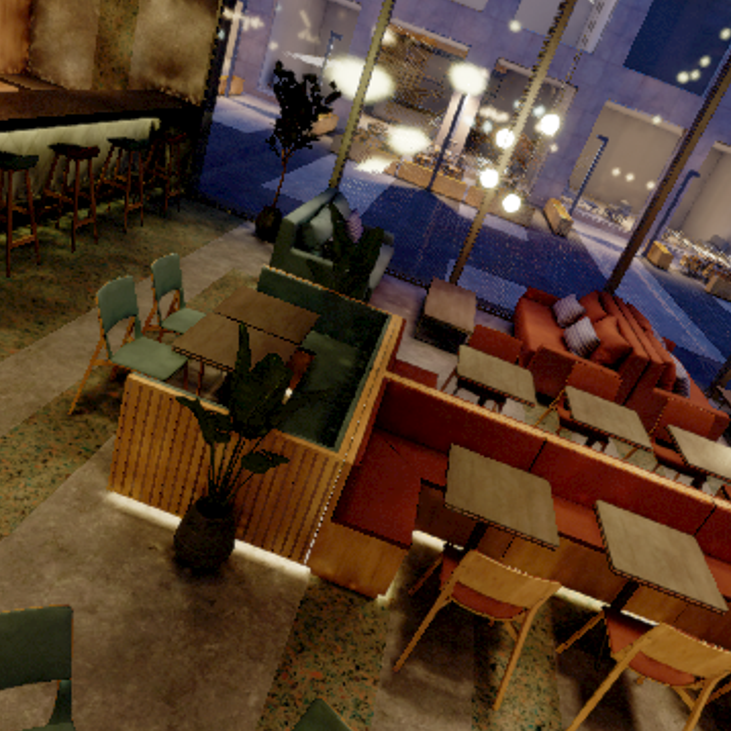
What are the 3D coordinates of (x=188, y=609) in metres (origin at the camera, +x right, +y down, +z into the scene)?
(-0.89, 1.23, 3.16)

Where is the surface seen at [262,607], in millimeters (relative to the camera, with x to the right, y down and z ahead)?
(-544, 1277, 3326)

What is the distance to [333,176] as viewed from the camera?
8.98 metres

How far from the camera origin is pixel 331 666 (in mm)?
3139

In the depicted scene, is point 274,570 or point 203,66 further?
point 203,66

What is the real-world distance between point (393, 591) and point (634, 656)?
52.2 inches

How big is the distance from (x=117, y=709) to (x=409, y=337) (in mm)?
5384

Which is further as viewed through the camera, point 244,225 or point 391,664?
point 244,225

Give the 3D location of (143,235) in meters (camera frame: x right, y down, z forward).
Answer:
(-2.52, -1.44, 7.51)

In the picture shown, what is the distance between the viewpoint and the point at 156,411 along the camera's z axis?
3408 mm

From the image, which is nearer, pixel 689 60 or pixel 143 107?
pixel 143 107

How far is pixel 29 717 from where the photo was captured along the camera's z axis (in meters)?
2.45

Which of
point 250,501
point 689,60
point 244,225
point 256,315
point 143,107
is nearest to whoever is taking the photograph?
point 250,501

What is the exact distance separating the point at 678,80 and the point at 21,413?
32815mm

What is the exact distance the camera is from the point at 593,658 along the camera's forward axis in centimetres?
381

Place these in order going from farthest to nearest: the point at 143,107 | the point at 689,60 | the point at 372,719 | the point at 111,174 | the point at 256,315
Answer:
the point at 689,60 > the point at 111,174 > the point at 143,107 > the point at 256,315 > the point at 372,719

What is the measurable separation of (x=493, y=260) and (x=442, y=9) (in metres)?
13.2

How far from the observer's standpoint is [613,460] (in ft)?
14.5

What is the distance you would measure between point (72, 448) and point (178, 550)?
1.12 m

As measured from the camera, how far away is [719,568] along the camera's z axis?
4.34 meters

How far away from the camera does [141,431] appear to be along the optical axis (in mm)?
3476

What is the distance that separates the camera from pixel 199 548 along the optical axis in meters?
3.28

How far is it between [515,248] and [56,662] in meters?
15.5
